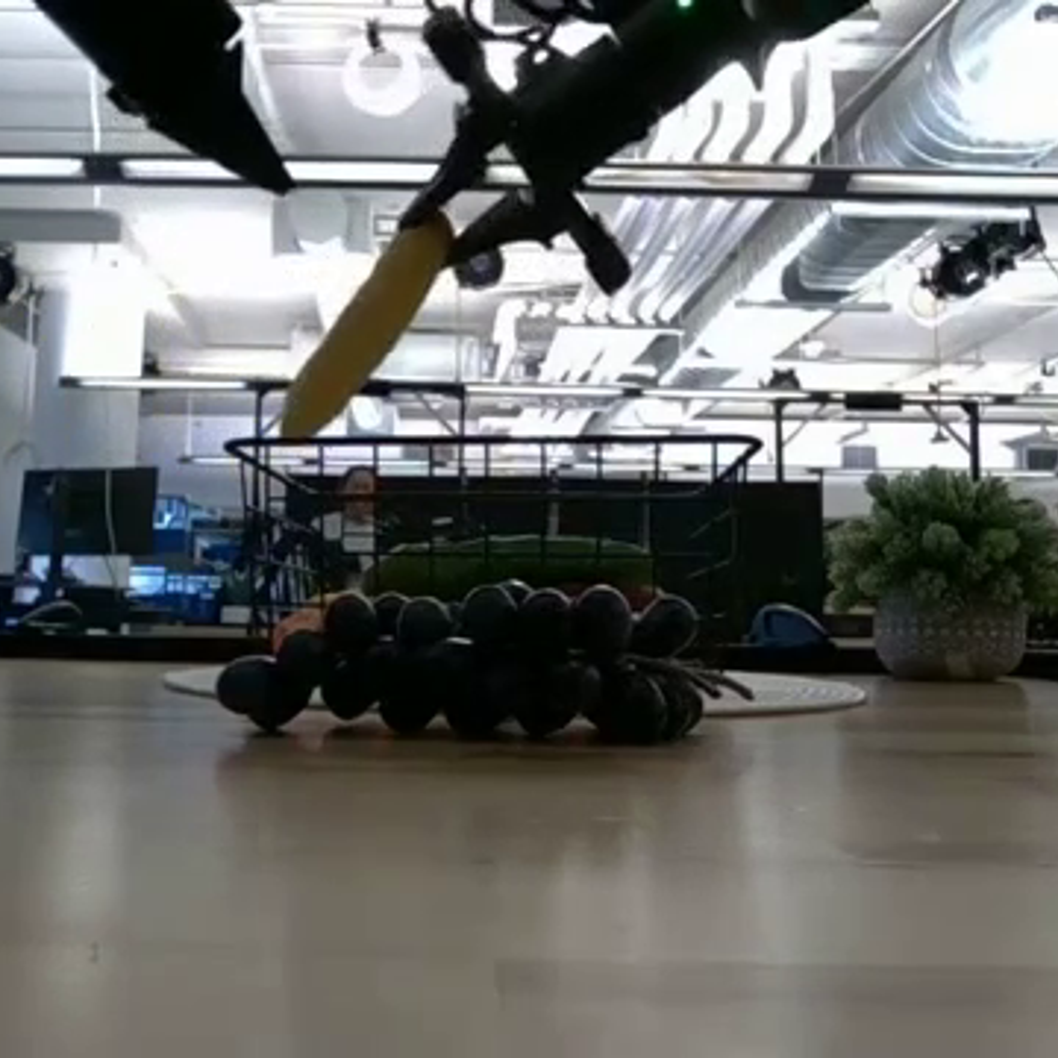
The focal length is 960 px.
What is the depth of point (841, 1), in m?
0.508
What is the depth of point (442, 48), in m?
0.501
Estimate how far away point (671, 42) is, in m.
0.502
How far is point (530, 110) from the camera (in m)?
0.535
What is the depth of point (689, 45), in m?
0.502
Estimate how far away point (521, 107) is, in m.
0.540
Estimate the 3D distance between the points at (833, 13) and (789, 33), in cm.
2.3
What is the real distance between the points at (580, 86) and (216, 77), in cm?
19.6
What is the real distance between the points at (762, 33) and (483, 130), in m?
0.151
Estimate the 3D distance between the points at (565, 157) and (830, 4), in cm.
15.5
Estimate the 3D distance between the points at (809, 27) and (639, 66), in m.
0.099
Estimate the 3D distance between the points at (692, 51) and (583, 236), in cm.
11.9
